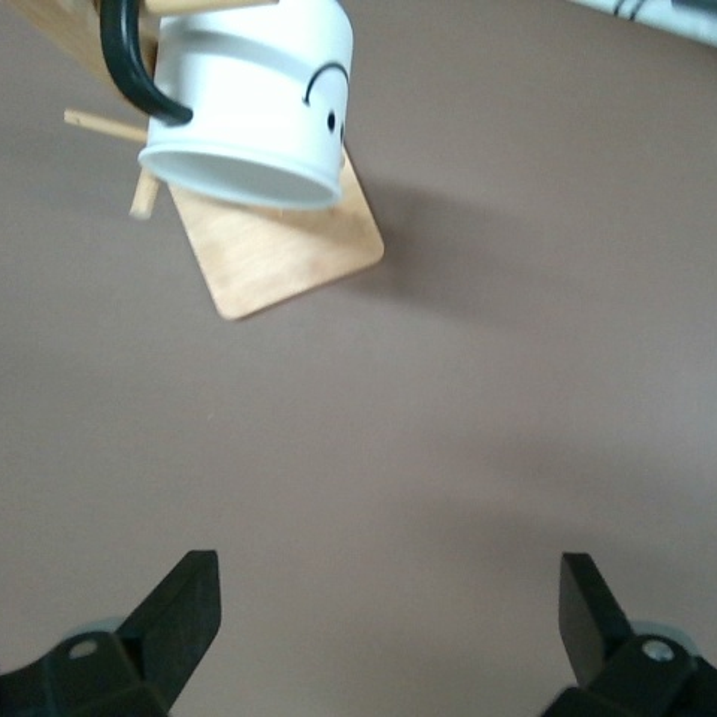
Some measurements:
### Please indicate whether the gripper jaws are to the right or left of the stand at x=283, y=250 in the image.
right

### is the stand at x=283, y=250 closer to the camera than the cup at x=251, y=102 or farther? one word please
farther

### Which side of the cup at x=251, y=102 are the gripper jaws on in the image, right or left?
right

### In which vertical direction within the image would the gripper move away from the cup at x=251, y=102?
down

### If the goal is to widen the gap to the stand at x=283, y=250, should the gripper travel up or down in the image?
down

